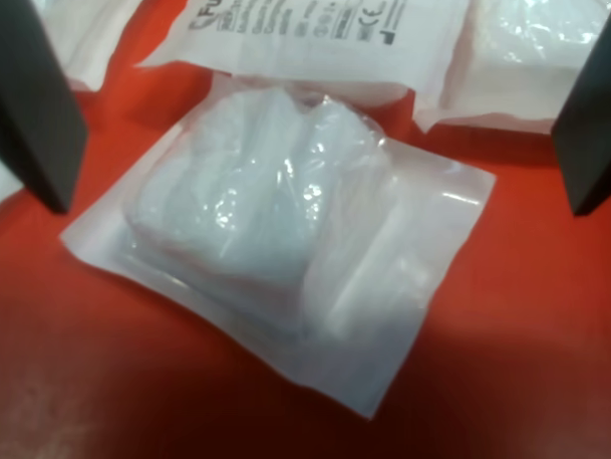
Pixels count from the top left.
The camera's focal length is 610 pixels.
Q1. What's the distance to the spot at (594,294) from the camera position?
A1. 152 millimeters

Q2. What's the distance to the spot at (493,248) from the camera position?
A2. 159 millimeters

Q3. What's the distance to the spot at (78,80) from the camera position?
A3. 180 millimeters

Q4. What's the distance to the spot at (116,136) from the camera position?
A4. 178 millimeters

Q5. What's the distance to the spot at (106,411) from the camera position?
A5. 133 millimeters

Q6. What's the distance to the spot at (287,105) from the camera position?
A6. 144 millimeters

